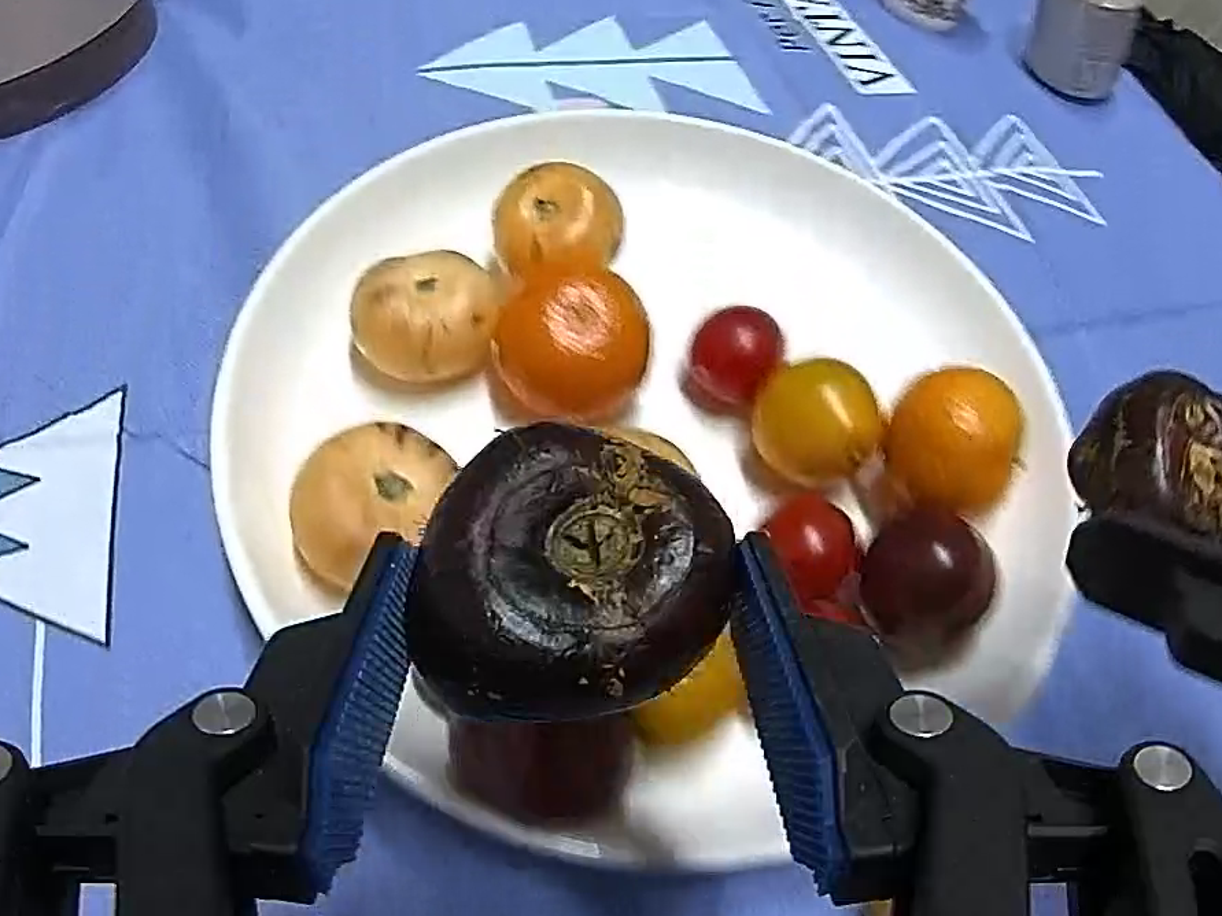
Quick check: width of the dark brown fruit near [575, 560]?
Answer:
about 4.3 cm
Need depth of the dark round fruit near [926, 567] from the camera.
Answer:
about 19.4 cm
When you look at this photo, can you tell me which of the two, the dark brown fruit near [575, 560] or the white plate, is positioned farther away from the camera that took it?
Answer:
the white plate
